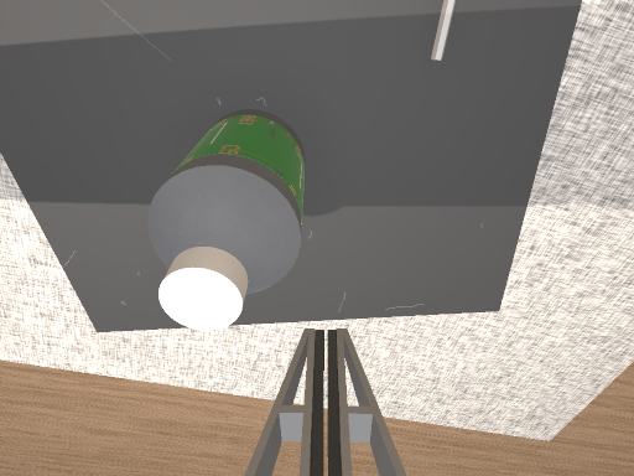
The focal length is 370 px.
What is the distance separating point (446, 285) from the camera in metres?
0.31

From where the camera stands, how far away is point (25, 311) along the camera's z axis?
1.079 ft

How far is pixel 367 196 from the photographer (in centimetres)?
26.9

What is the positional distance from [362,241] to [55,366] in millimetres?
333

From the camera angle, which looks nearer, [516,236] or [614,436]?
[516,236]

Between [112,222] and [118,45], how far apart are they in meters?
0.12

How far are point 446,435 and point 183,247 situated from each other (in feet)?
5.98

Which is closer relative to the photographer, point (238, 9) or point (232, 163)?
point (232, 163)

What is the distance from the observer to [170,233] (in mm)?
148

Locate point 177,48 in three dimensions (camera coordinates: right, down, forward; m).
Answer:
(-0.082, -0.112, 0.217)

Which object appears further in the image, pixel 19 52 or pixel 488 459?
pixel 488 459

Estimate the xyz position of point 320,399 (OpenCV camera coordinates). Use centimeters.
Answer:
(0.1, 3.2, 7.4)

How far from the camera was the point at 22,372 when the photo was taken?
4.506 feet

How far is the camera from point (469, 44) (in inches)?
8.54

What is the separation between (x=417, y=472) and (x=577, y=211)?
192.7 cm

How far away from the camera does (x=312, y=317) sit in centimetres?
33.3

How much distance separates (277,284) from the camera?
0.31m

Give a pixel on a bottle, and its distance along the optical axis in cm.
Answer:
(229, 218), 14.4 cm
